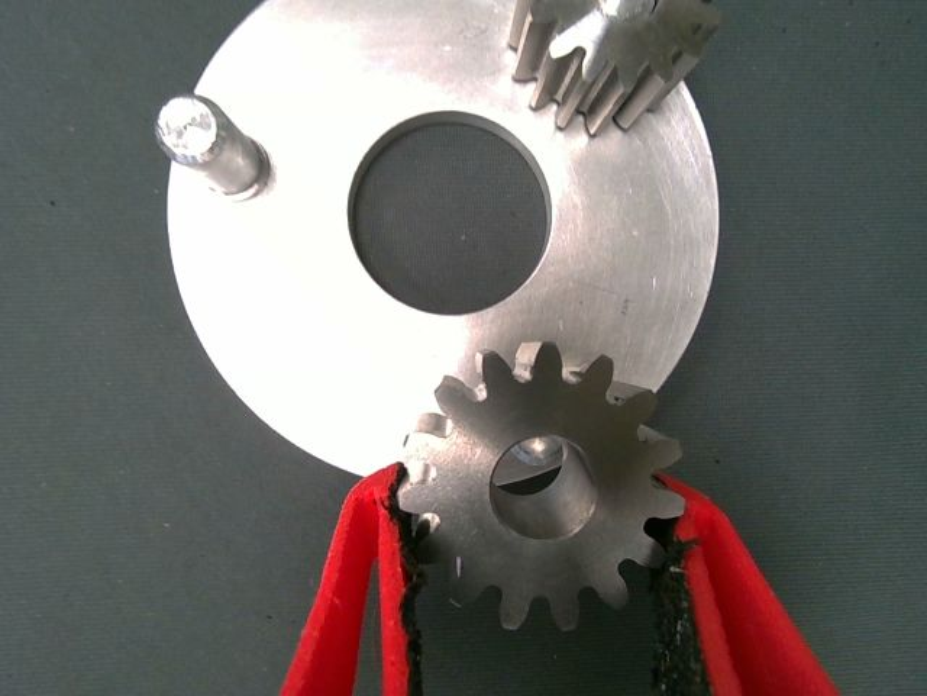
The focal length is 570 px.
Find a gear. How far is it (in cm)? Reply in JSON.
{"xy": [552, 543], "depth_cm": 8.0}
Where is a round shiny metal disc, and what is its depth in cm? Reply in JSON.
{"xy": [329, 358], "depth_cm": 13.3}
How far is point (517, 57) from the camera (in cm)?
12.4
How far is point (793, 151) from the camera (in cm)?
14.6
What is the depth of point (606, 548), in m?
0.080
